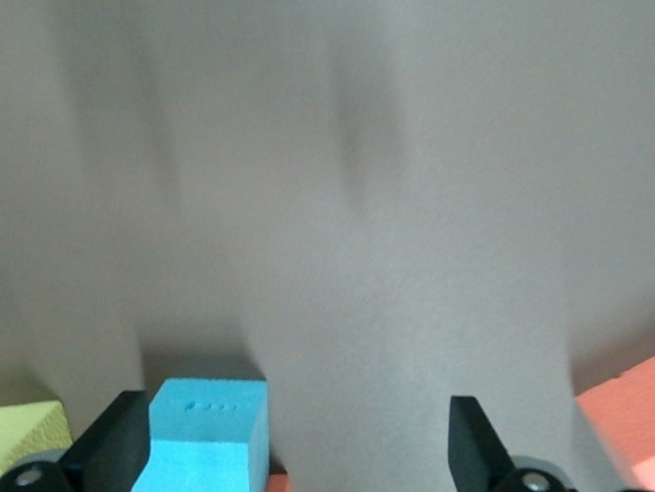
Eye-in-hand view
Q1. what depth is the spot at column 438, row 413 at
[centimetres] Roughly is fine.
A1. About 30 cm.

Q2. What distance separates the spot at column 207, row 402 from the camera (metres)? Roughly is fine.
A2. About 0.27 m.

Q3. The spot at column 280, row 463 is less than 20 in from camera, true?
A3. Yep.

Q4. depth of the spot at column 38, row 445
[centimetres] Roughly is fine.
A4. About 28 cm.

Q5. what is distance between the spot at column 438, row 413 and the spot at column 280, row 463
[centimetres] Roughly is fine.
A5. About 10 cm.

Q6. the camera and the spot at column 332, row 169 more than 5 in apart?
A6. Yep.

